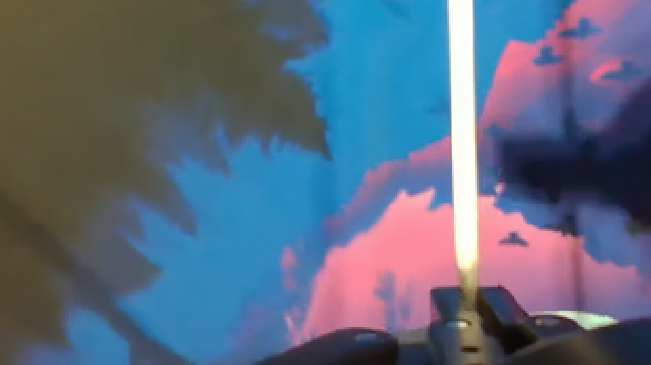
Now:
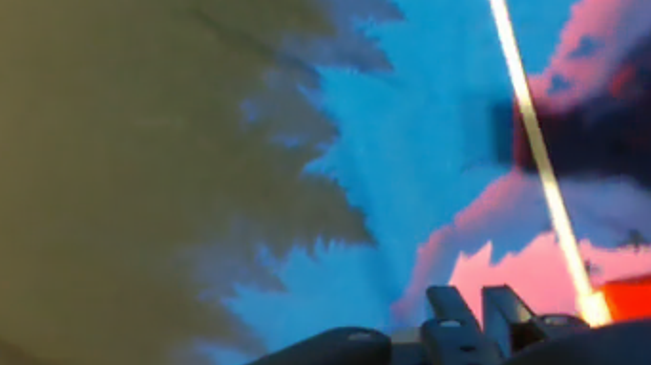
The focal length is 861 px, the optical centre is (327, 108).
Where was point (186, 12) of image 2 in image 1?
out of view
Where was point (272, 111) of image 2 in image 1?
[269, 0]
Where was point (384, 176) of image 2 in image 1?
[357, 95]
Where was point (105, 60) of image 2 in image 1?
out of view
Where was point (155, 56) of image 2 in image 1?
out of view
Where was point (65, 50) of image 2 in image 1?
out of view
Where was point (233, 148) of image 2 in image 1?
[222, 24]
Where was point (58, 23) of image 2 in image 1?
out of view
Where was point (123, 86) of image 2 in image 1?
out of view
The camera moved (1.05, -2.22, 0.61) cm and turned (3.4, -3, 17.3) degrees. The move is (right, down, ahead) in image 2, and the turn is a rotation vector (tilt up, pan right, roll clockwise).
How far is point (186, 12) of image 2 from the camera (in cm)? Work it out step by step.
In image 1: out of view, so can't triangulate
Estimated depth ≈ 42.0 cm
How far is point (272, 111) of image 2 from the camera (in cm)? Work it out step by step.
In image 1: (269, 0)
Lens distortion: small
Corrected for the turn = (269, 0) rotated by (-3.4, 3, -17.3) degrees = (292, 66)
Parallax in y = 66 − 111 = -45 px
Pixels from centre = 66 − 108 = -42 px
Depth = (focal length × move down − pixels from centre × move ahead) ÷ parallax = (861 × (-2.22) − (-42) × 0.61) ÷ (-45) = (-1911.42 − (-25.62)) ÷ (-45) = -1885.8 ÷ (-45) = 41.9 cm
